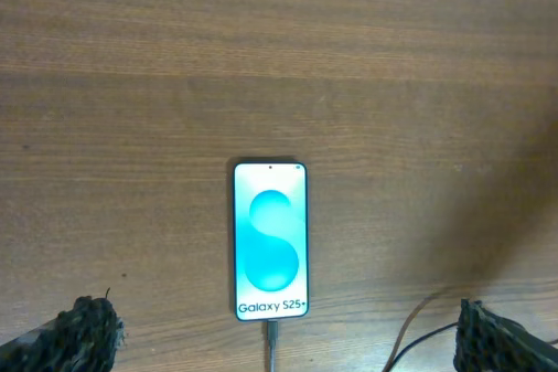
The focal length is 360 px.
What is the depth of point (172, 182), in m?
0.35
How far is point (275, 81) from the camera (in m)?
0.38
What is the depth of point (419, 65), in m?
0.41
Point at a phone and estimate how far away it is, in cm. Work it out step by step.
Position in the image: (269, 183)
Endpoints: (269, 162), (271, 318)
Size in pixels = √((271 - 269)² + (318 - 162)²) = 156 px
Actual size ≈ 15.7 cm
Distance = focal length × actual size / size in pixels = 360 × 15.7 / 156 = 36.2 cm
